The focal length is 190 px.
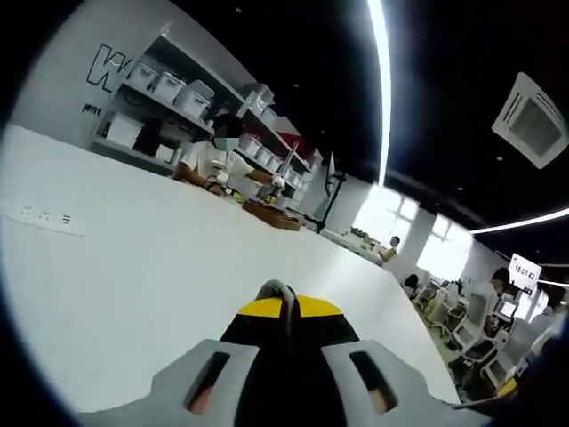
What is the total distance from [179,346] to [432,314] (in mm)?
4504

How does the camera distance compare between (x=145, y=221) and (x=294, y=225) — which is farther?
(x=294, y=225)

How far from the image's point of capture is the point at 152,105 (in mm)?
1369

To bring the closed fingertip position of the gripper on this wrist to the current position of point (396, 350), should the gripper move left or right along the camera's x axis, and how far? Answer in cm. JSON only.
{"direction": "right", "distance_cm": 19.3}

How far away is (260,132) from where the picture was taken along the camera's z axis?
2.971 metres

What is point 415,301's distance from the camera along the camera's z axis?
151.64 inches

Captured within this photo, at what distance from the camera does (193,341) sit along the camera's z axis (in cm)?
12.2

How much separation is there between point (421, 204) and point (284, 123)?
460.7 centimetres

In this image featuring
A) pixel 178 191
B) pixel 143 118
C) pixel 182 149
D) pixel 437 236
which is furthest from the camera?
pixel 437 236

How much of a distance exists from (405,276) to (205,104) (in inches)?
239.25

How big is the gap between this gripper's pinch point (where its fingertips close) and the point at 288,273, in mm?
309

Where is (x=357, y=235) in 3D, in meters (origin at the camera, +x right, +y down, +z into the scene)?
(1.356, 0.414, 3.465)

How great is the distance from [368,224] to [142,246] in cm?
566.8

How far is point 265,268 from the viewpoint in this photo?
383mm

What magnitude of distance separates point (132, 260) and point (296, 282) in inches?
12.42

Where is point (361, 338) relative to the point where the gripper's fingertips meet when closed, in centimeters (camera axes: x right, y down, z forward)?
(12.3, 15.4, 11.7)

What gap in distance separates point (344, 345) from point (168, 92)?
2.064 m

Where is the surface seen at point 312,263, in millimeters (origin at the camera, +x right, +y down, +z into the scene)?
(80, 164, 600)

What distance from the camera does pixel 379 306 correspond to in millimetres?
440

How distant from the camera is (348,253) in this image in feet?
4.558

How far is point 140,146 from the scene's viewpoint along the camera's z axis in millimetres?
1504

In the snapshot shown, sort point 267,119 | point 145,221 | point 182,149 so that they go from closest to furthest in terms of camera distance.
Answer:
1. point 145,221
2. point 182,149
3. point 267,119

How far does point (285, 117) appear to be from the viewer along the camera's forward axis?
386.1cm

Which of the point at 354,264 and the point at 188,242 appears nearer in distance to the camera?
the point at 188,242

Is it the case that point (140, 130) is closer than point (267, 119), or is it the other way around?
point (140, 130)

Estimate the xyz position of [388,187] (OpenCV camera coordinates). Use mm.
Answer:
(3090, -819, 5129)

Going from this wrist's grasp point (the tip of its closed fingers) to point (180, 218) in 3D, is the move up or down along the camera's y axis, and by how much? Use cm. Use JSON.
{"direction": "up", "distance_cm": 4.0}
